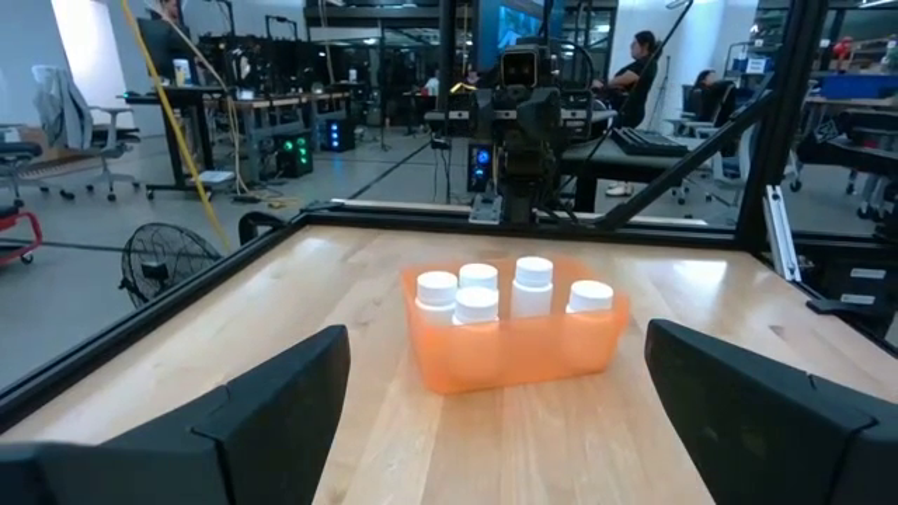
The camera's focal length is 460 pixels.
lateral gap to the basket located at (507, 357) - 3 centimetres right
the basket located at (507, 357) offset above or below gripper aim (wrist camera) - 14 centimetres down
